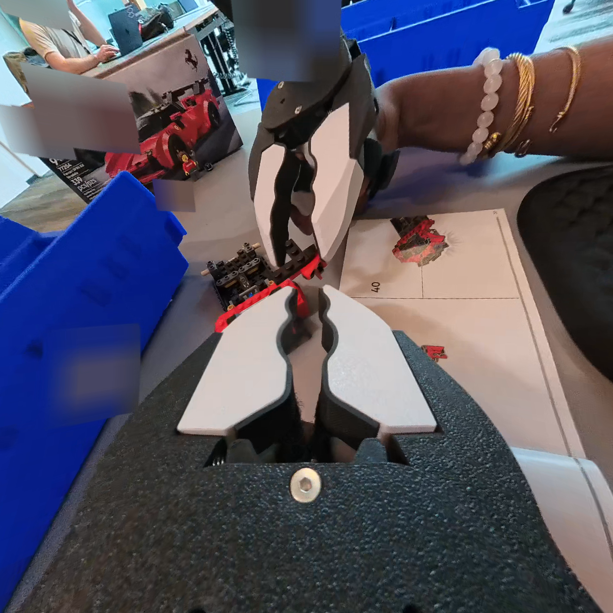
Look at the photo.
> What's the distance to the spot at pixel x=214, y=305 from the camera position? Round it.
24 cm
> Is the spot at pixel x=468, y=54 nearer the camera than the spot at pixel x=13, y=161, or is it the reverse?
The spot at pixel x=468, y=54
> In terms of distance from the camera, does the spot at pixel x=12, y=177 exceed the spot at pixel x=298, y=580? Answer yes or no.
Yes
> Work out how far the spot at pixel x=40, y=611 is from the camera's viewpoint. Round it.
4 cm
> what is distance between the spot at pixel x=214, y=305 and the spot at pixel x=293, y=213
Round it.
11 cm
> Give me the range from the camera to the spot at pixel x=293, y=213. Round it.
20 cm
> Straight-line distance, the spot at pixel x=40, y=611 to the spot at pixel x=12, y=177? Round it.
528 cm
